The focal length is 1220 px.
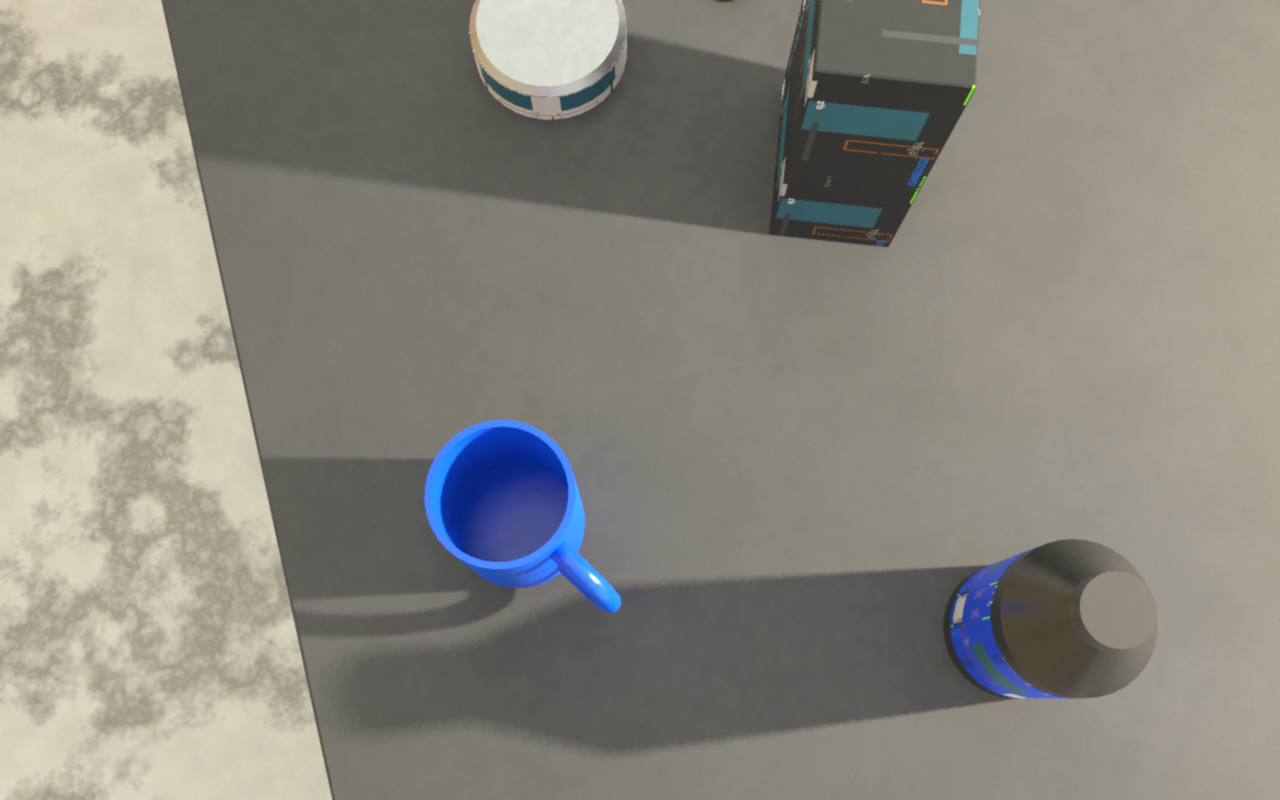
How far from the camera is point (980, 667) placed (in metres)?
0.57

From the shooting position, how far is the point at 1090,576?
1.630 feet

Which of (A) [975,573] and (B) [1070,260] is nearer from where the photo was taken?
(A) [975,573]

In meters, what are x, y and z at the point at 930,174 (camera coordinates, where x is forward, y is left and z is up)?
(0.675, -0.160, 0.124)

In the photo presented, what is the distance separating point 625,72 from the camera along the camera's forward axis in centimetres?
69.0

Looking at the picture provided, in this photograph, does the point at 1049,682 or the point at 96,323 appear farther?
the point at 96,323

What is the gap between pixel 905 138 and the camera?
1.771 feet

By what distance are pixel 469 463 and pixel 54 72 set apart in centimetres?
114.2

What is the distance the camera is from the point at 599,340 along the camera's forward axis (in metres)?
0.65

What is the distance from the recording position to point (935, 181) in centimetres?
67.4

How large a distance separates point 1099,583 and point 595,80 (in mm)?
362

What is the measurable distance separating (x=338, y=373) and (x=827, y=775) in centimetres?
32.4

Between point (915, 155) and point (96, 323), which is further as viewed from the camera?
point (96, 323)

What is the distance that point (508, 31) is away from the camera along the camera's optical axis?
25.86 inches

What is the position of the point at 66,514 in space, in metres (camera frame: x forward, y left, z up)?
(1.329, 0.623, -0.124)

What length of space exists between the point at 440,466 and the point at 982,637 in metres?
0.25

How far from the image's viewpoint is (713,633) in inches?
24.24
